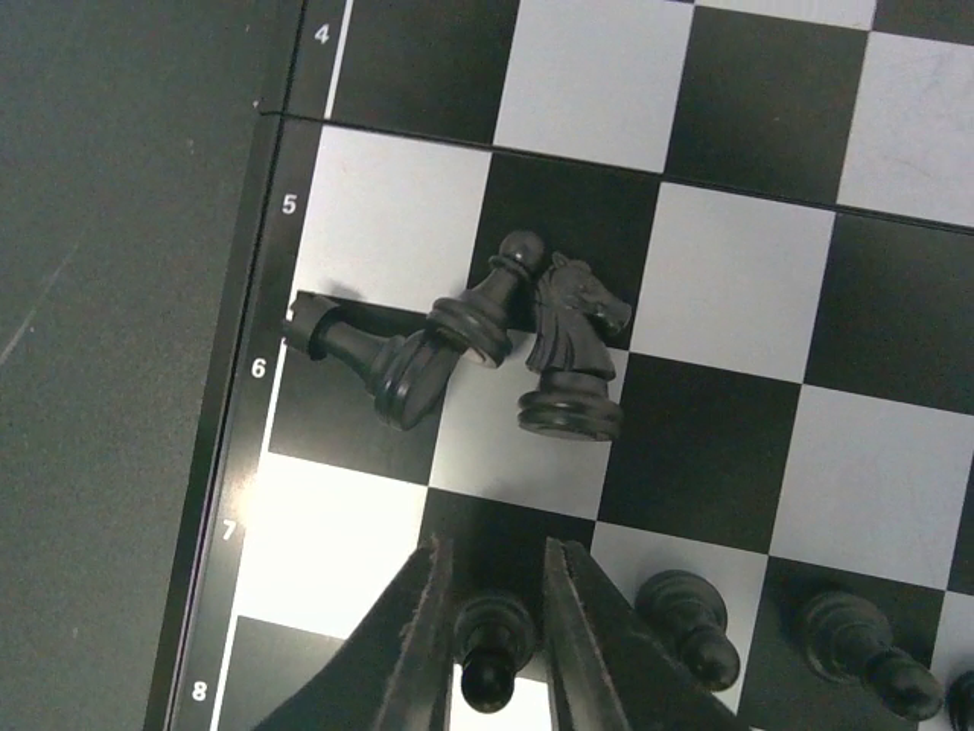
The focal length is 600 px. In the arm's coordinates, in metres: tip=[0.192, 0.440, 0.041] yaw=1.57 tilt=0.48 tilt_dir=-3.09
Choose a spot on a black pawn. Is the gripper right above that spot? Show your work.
Black pawn: pixel (490, 652)
Spot straight below the gripper: (499, 549)
Error right in the image ≈ -0.001 m
Error up in the image ≈ -0.013 m
Image right, in the arm's axes = (cos(yaw), sin(yaw)) = (cos(1.57), sin(1.57)) = (0.001, 1.000)
Image up, in the arm's axes = (-sin(yaw), cos(yaw)) = (-1.000, 0.001)
Move = error right * image right + error up * image up = -0.001 * (0.001, 1.000) + (-0.013) * (-1.000, 0.001) = (0.013, -0.001) m
Goal = tip + move = (0.192, 0.440) + (0.013, -0.001) = (0.205, 0.439) m
Distance to move = sqrt(0.013^2 + (-0.001)^2) = 0.013 m
Lined up (within 0.02 m)? 0.013 < 0.02, so yes
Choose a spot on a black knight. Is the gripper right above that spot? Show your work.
Black knight: pixel (571, 351)
Spot straight below the gripper: (499, 549)
Error right in the image ≈ 0.013 m
Error up in the image ≈ 0.036 m
Image right, in the arm's axes = (cos(yaw), sin(yaw)) = (cos(1.57), sin(1.57)) = (0.001, 1.000)
Image up, in the arm's axes = (-sin(yaw), cos(yaw)) = (-1.000, 0.001)
Move = error right * image right + error up * image up = 0.013 * (0.001, 1.000) + 0.036 * (-1.000, 0.001) = (-0.036, 0.013) m
Goal = tip + move = (0.192, 0.440) + (-0.036, 0.013) = (0.156, 0.453) m
Distance to move = sqrt((-0.036)^2 + 0.013^2) = 0.038 m
Lined up (within 0.02 m)? 0.038 >= 0.02, so no
